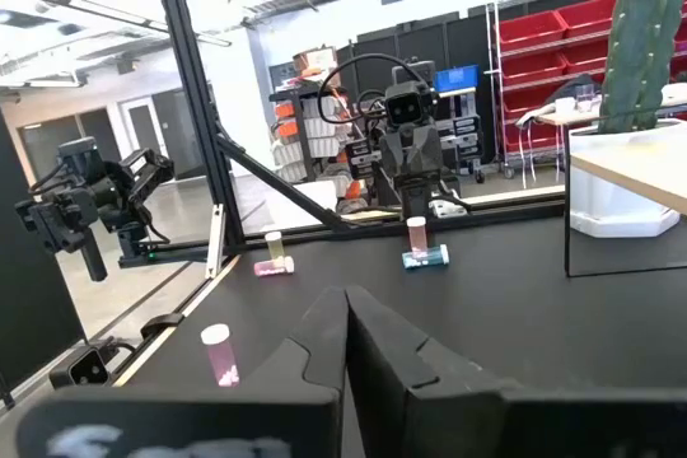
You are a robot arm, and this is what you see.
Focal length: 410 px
Q1. Report the distance the white cap at (216,332) lies ahead of the fingertips along the gripper's heading. I need it in inches.
A1. 10

Q2. For a straight-on approach to the white cap at (216,332), what lateral and vertical repositioning does the gripper need first? I need it in inches. Use signs: + is right and down.
A2. [-4, +7]

